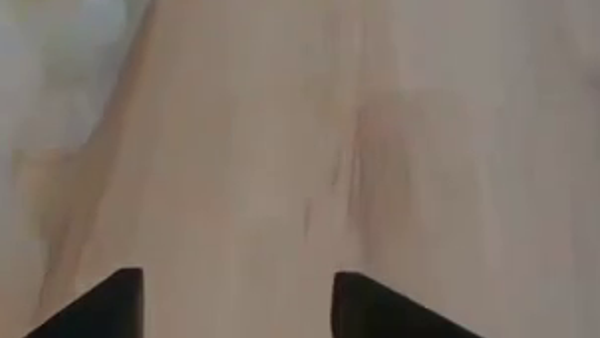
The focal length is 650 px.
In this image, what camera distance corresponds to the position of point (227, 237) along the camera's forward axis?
269 millimetres

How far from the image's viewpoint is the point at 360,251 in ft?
0.859

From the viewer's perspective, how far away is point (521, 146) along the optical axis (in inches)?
11.32

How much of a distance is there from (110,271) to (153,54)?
0.427 ft

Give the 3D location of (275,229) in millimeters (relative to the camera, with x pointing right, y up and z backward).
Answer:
(-11, -25, -270)

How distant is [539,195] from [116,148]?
0.608 feet

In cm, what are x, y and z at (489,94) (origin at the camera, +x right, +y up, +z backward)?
(8.2, 3.3, -30.5)

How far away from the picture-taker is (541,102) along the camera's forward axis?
0.986ft

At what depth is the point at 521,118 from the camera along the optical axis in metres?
0.296

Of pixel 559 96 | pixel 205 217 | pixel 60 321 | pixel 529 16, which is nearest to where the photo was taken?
pixel 60 321

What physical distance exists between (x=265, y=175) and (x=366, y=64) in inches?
3.11

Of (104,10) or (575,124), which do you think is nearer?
(575,124)

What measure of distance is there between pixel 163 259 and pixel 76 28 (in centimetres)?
16.8

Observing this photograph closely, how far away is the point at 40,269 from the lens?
26.4 centimetres

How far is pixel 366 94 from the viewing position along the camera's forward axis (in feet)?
1.020

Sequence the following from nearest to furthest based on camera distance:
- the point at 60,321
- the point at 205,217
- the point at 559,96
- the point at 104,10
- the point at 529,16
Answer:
1. the point at 60,321
2. the point at 205,217
3. the point at 559,96
4. the point at 529,16
5. the point at 104,10

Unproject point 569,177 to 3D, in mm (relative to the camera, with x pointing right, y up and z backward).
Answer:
(105, -4, -277)

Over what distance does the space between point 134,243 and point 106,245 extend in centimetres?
1.3

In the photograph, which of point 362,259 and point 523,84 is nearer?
point 362,259

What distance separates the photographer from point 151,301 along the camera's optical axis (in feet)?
0.831

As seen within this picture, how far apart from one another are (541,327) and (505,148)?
79mm

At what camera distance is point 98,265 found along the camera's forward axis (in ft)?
0.867

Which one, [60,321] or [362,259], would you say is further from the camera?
[362,259]
